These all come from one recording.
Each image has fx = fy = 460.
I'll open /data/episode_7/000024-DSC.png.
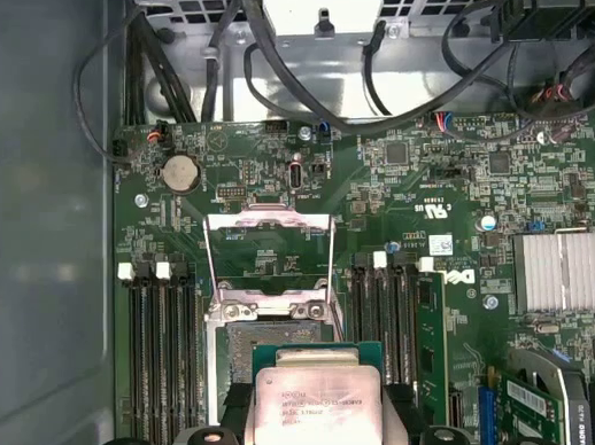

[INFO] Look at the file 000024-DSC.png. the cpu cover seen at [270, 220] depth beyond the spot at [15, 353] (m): 0.081
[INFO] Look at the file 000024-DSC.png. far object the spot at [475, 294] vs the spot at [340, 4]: spot at [475, 294]
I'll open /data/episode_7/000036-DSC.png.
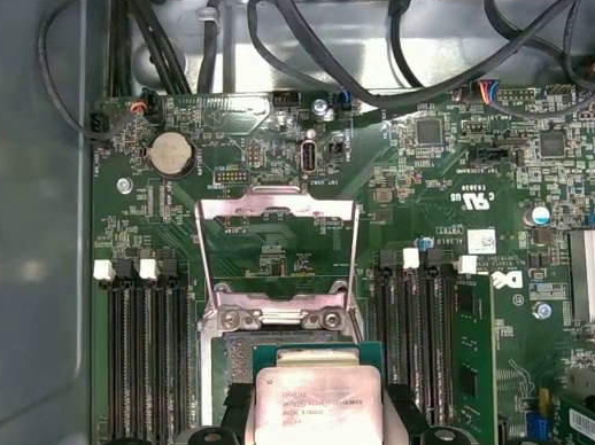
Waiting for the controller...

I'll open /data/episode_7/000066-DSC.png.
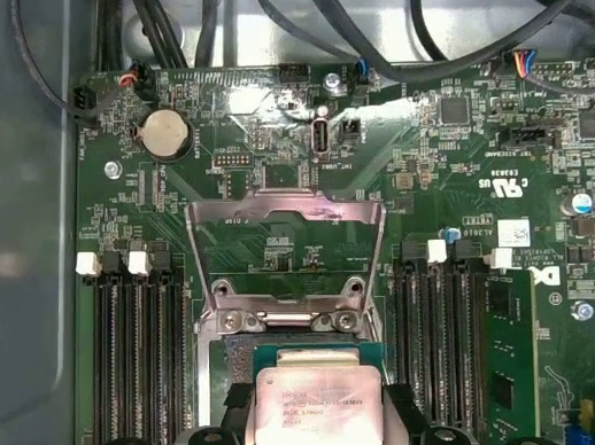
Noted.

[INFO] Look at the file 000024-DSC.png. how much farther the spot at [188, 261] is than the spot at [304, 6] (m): 0.074
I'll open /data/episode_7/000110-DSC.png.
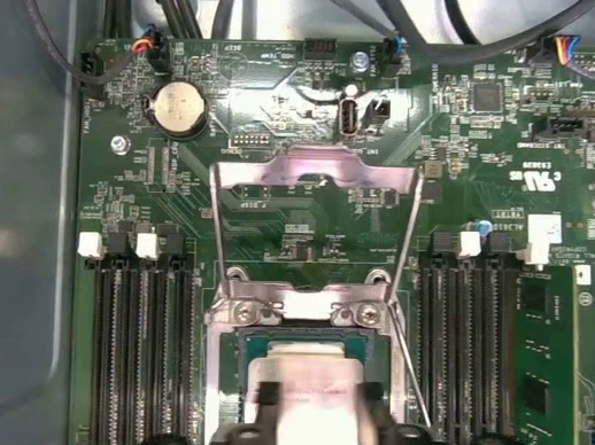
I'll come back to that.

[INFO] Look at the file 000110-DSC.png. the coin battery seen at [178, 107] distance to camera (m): 0.175
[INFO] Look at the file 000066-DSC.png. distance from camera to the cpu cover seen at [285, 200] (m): 0.190
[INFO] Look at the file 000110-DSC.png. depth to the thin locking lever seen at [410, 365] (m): 0.173
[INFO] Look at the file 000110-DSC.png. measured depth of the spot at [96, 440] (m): 0.169
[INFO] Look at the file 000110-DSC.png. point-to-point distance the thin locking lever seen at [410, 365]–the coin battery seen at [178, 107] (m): 0.133
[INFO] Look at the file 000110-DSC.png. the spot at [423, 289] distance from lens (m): 0.175
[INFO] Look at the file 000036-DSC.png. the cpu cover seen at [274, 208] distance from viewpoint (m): 0.215
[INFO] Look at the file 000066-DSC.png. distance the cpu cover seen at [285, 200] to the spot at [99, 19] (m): 0.127
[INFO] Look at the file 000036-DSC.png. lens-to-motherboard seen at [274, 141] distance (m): 0.219
